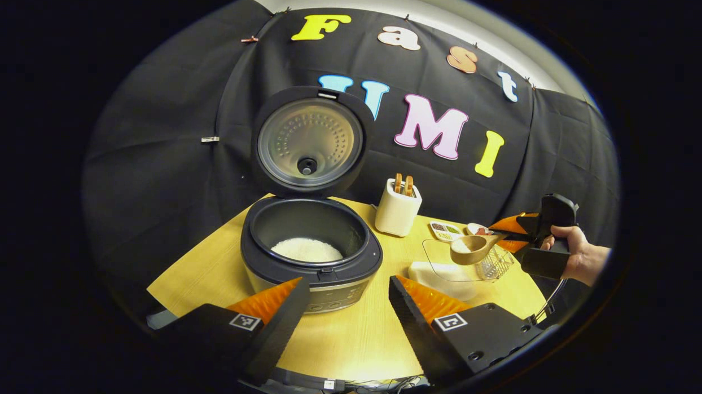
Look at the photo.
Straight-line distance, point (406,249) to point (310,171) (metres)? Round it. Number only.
0.41
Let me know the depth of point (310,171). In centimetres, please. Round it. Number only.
36
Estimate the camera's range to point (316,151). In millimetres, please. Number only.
354
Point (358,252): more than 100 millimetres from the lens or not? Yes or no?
yes
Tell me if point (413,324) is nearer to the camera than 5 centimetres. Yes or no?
no
